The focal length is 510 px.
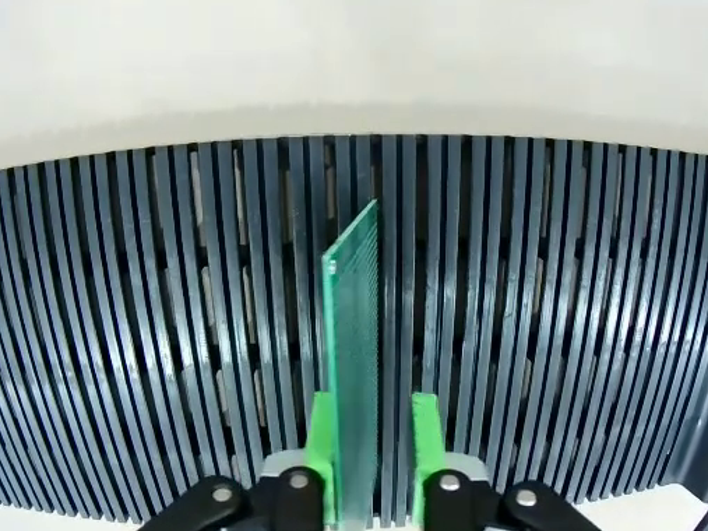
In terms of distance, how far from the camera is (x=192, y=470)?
7.99 inches

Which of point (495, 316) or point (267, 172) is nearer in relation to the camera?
point (267, 172)

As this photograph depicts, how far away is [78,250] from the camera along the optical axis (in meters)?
0.173

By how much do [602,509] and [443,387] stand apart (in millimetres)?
156

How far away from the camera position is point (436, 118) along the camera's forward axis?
7.33 inches

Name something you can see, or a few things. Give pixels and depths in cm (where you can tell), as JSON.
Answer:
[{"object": "slotted rack", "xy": [130, 330], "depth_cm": 18.4}, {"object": "upright BCB", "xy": [355, 357]}]

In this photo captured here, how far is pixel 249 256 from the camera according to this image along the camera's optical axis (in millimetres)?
182

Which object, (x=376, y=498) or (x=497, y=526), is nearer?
(x=497, y=526)

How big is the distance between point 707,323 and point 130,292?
25.7cm

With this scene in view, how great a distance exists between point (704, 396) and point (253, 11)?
0.274 metres

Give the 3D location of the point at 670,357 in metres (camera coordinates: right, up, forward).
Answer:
(0.148, -0.041, 0.197)

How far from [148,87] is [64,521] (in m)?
0.247

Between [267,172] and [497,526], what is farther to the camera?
[267,172]

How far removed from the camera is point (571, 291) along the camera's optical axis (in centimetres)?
18.9

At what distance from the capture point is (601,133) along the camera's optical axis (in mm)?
189

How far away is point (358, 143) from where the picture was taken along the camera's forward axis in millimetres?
168

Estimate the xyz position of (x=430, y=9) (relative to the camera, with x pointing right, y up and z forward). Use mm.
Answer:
(29, 99, 173)

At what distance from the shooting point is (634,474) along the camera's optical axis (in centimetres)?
21.8
